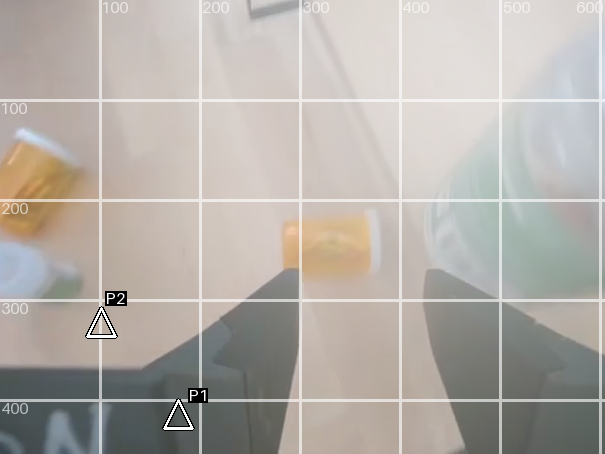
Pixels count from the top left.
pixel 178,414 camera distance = 4.1 cm
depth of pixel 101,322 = 29.2 cm
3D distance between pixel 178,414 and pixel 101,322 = 28.6 cm
